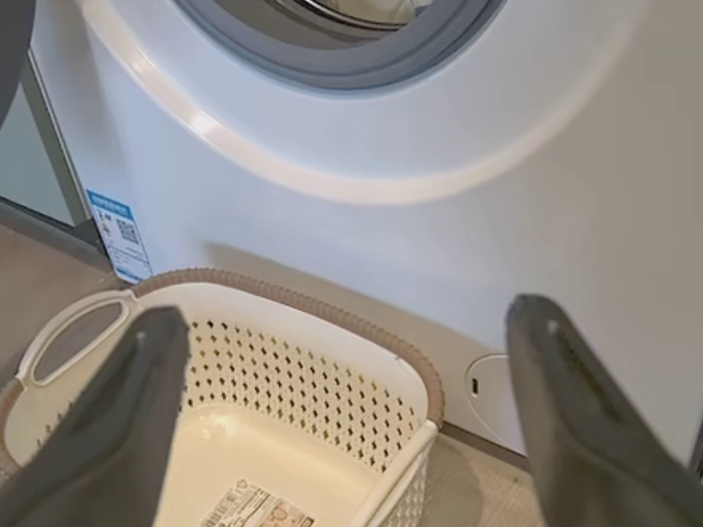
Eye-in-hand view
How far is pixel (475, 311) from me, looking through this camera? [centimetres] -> 54.8
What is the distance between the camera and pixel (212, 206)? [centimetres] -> 66.0
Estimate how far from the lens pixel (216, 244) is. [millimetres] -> 696
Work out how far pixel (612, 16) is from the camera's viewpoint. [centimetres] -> 37.7
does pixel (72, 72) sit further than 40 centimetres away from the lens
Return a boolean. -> True
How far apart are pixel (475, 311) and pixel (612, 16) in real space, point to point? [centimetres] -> 23.5
